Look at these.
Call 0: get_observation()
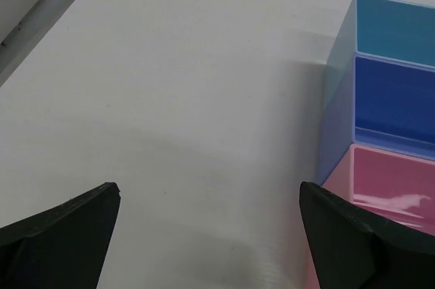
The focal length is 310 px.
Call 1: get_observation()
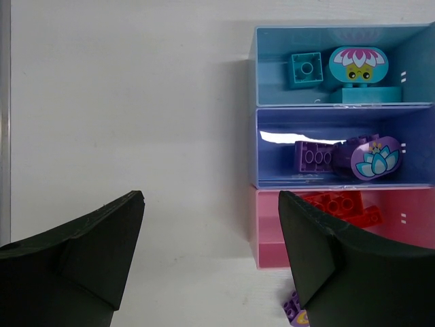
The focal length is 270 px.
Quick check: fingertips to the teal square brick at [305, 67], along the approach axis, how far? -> 7 inches
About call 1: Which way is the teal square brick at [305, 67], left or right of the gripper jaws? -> right
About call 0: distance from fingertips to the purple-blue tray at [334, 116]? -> 4 inches
